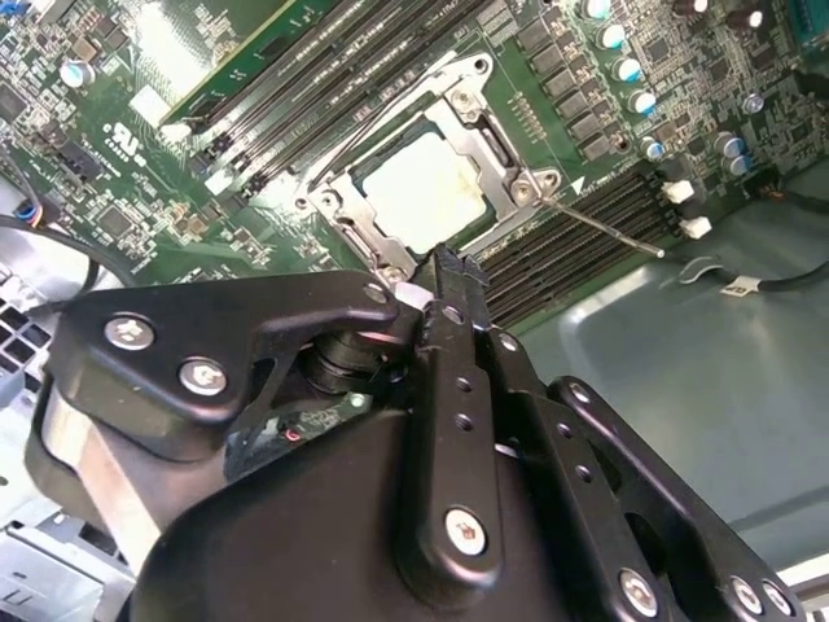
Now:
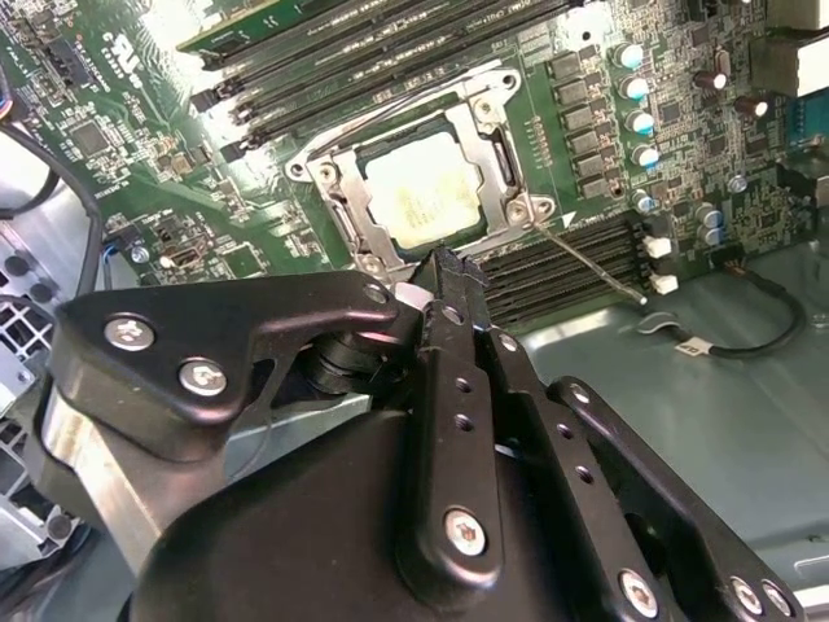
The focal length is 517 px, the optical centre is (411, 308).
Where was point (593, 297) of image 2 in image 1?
[624, 258]
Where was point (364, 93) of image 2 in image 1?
[344, 116]
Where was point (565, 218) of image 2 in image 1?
[575, 185]
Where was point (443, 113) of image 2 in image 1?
[423, 114]
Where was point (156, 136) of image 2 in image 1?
[169, 205]
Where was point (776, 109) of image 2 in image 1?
[776, 14]
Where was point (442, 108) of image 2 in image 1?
[421, 109]
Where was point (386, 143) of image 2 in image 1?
[377, 157]
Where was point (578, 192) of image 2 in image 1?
[581, 156]
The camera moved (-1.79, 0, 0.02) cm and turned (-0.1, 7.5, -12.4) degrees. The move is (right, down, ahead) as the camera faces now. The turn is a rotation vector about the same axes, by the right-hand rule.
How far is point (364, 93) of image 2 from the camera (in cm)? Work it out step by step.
Match in image 1: (344, 116)
Lens distortion: small
Corrected for the turn = (344, 116) rotated by (0.1, -7.5, 12.4) degrees = (318, 94)
Disparity in x = 318 - 364 = -46 px
Pixels from centre = 318 - 411 = -93 px
Depth = (focal length * move right - pixels from centre * move ahead) / disparity = (517 * (-1.79) - (-93) * 0.02) / (-46) = (-925.43 - (-1.86)) / (-46) = -923.57 / (-46) = 20.1 cm
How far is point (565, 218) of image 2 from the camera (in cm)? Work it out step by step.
Match in image 1: (575, 185)
Lens distortion: small
Corrected for the turn = (575, 185) rotated by (0.1, -7.5, 12.4) degrees = (525, 218)
Disparity in x = 525 - 565 = -40 px
Pixels from centre = 525 - 411 = 114 px
Depth = (focal length * move right - pixels from centre * move ahead) / disparity = (517 * (-1.79) - 114 * 0.02) / (-40) = (-925.43 - 2.28) / (-40) = -927.71 / (-40) = 23.2 cm
